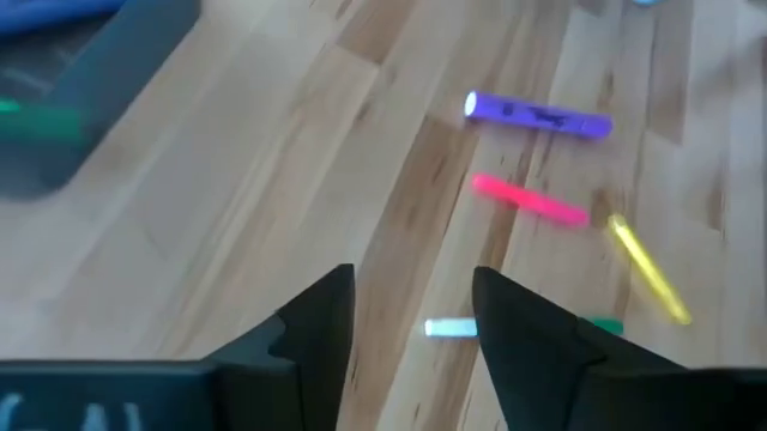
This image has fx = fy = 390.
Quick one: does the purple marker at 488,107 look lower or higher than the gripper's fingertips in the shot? Higher.
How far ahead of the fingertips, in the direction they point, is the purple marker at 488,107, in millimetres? 202 mm.
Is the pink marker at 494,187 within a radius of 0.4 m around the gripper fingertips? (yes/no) Yes.
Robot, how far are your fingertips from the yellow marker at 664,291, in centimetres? 25.2 cm.
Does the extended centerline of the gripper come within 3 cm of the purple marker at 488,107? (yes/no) No.
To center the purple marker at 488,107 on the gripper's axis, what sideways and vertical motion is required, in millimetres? Right by 65 mm; up by 36 mm.
